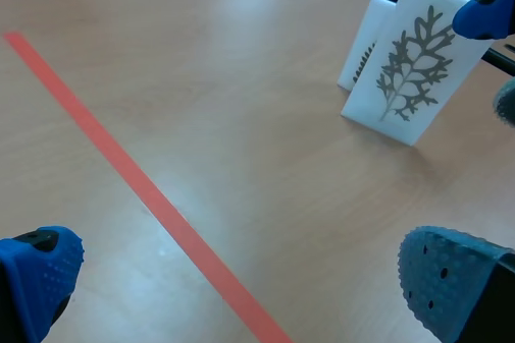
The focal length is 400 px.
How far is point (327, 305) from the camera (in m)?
0.304
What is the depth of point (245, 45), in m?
0.489
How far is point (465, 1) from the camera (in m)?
0.334
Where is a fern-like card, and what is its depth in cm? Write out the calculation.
Pixel: (407, 75)
Edges: (381, 44), (459, 84)
Apparent size = sqrt((459 - 381)**2 + (84 - 44)**2) = 88 px
True size ~ 8.3 cm
Distance = focal length * true size / apparent size = 400 * 8.3 / 88 = 37.7 cm
